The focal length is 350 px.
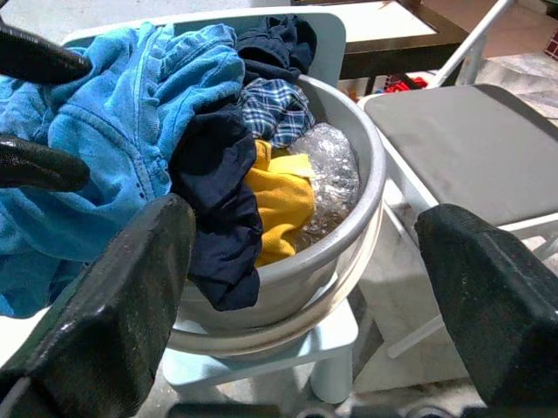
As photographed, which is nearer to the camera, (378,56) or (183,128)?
(183,128)

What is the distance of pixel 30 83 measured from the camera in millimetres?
213

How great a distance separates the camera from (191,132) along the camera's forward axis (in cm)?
24.4

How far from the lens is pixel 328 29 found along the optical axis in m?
0.492

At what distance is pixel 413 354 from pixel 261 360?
46.9cm

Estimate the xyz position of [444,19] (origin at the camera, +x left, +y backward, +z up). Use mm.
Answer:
(-461, -987, 524)

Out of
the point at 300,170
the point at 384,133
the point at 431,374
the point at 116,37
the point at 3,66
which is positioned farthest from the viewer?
the point at 431,374

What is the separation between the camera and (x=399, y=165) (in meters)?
0.620

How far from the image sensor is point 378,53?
2.871 feet

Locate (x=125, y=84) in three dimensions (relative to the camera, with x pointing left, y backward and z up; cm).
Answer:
(10.3, -23.6, 8.2)

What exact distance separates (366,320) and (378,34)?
754 millimetres

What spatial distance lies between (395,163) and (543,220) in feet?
0.788

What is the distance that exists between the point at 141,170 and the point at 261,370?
444 mm

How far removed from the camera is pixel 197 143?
0.248 metres

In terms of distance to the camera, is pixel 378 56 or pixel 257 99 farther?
pixel 378 56

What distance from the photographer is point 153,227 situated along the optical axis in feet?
0.254

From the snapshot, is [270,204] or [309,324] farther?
[309,324]

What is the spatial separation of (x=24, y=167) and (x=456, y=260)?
171 mm

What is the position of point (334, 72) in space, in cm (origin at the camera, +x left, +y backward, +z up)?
(-8.2, -53.3, 20.2)

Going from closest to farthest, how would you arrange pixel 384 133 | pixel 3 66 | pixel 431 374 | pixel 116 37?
pixel 3 66 < pixel 116 37 < pixel 384 133 < pixel 431 374

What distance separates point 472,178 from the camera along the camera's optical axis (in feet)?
1.967

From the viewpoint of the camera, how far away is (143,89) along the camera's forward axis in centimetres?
24.2

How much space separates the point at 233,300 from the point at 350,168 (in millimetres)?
210
